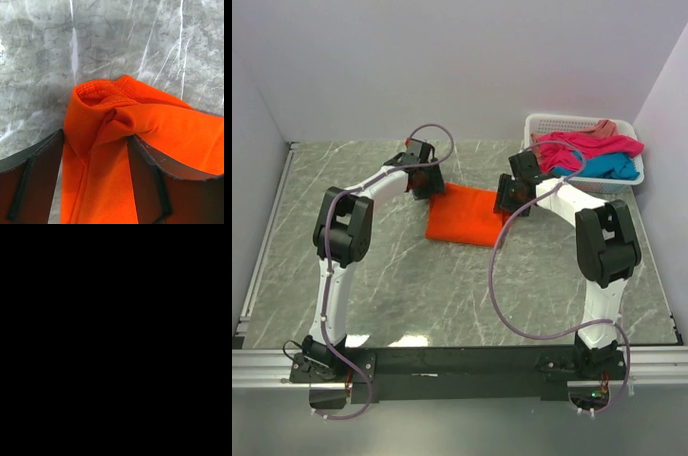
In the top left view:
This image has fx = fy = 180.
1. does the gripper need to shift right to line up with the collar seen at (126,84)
Yes
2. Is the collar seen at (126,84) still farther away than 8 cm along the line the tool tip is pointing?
No
